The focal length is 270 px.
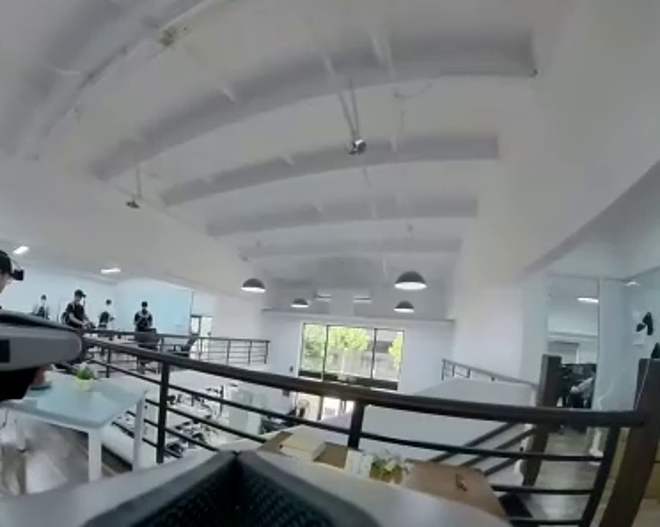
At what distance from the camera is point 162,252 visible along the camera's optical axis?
462.3 centimetres

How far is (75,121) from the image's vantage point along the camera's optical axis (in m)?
2.188

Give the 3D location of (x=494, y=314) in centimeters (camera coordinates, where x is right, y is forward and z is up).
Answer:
(257.2, 408.4, -69.4)

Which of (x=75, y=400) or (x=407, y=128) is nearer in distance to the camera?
(x=75, y=400)

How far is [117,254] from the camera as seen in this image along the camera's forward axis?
12.335 feet

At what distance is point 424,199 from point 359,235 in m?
1.763

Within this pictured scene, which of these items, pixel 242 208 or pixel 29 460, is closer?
pixel 29 460

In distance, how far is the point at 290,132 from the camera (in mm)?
3367

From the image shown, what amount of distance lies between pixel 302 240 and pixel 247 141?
3296 millimetres

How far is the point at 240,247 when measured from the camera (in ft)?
21.252

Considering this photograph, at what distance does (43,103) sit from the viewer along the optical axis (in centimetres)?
162.9

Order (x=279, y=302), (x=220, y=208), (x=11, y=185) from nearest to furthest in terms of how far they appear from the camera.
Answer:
(x=11, y=185), (x=220, y=208), (x=279, y=302)

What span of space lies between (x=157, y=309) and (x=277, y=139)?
14.041ft

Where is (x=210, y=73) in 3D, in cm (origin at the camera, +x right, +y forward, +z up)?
(-101.9, 225.8, 192.2)

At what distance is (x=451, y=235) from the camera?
5921 millimetres

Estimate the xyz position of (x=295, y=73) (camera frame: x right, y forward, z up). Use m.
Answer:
(-0.228, 2.455, 1.866)

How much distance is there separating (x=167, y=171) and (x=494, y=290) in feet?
17.906

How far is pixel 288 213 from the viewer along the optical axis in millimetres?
5495

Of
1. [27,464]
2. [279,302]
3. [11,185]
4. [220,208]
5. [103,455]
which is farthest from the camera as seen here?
[279,302]

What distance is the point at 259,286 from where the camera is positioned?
522.4cm

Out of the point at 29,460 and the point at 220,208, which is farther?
the point at 220,208

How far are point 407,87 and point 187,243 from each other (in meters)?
4.820

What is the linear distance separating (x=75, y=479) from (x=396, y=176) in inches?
203.92
